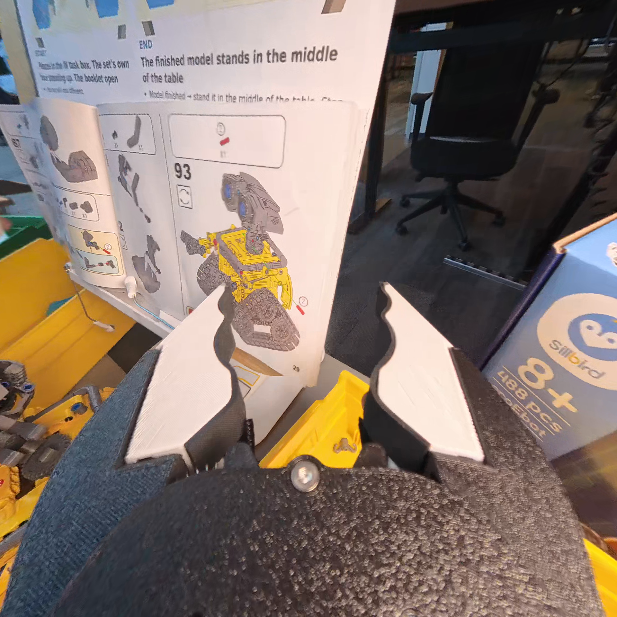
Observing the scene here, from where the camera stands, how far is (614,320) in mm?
108

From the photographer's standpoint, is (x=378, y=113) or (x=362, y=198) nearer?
(x=378, y=113)

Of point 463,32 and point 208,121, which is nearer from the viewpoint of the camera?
point 208,121

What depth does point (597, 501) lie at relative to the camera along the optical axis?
142 millimetres

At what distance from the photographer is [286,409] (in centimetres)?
30.2

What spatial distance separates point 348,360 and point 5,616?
1.118m

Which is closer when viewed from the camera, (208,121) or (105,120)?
(208,121)

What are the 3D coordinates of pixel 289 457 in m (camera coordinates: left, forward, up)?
(0.014, 0.197, -0.114)

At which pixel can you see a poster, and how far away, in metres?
(234,53), 0.101 metres

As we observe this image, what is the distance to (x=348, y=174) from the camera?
93 mm

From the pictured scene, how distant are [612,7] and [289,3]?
127.7 centimetres

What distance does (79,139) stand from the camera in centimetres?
17.3

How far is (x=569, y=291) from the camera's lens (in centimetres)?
11.9

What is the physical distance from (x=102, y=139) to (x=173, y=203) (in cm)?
8.3

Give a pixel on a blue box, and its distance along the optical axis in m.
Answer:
(567,350), 0.128 m

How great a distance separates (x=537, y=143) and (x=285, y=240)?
370.9 cm

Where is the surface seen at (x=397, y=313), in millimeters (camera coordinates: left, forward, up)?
(-36, 106, -2)

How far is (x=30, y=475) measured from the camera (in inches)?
6.81

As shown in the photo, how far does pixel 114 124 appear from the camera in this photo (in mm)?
158
